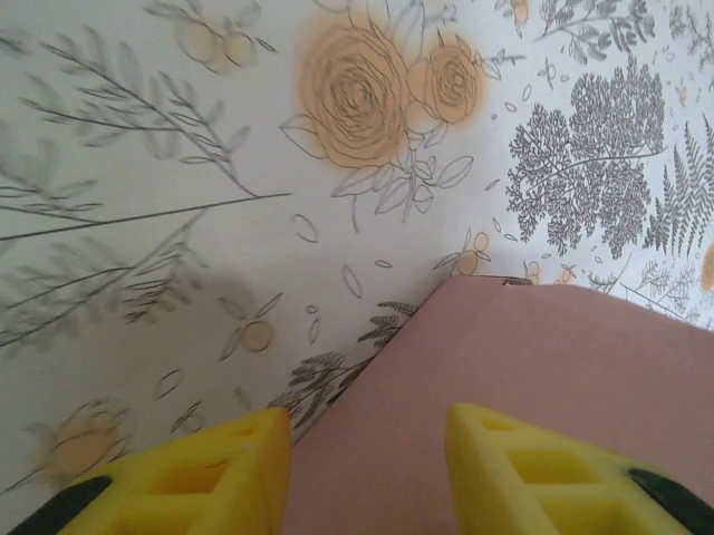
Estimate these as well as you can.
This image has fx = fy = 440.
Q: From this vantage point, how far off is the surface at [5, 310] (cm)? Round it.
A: About 9 cm.
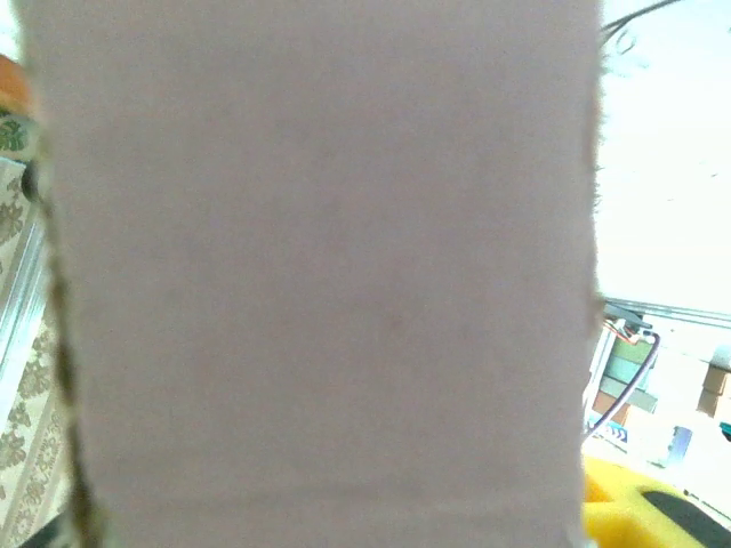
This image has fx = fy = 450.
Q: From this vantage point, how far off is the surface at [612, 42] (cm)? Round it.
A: About 7 cm.
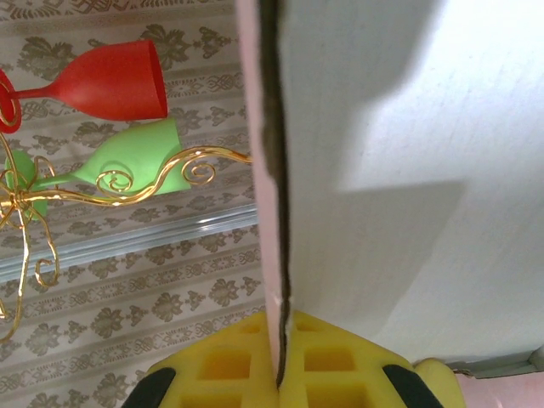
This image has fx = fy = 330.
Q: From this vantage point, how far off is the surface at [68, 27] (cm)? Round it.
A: About 38 cm.
